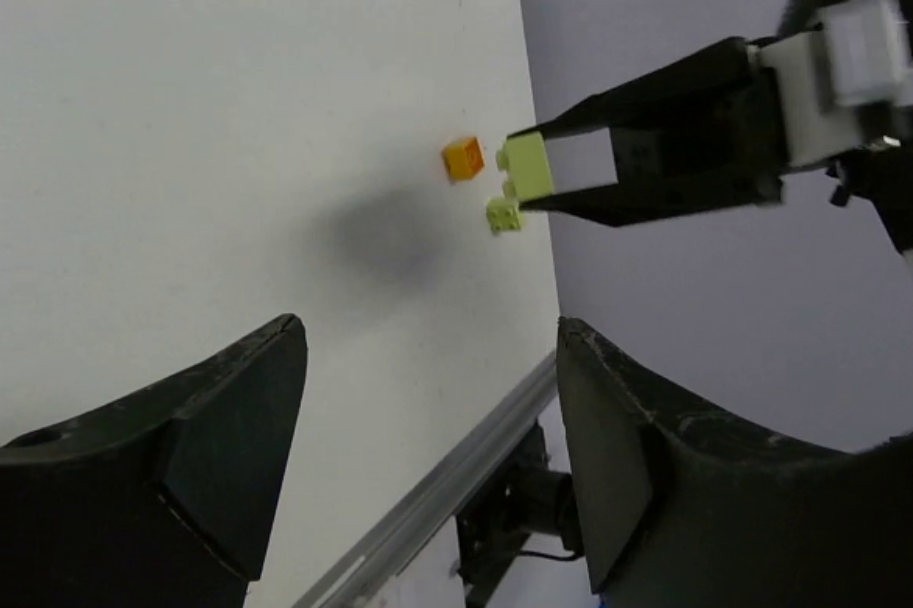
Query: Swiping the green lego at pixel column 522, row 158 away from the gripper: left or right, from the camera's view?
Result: right
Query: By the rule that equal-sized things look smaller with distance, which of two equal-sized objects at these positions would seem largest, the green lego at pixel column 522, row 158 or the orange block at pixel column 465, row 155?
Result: the green lego
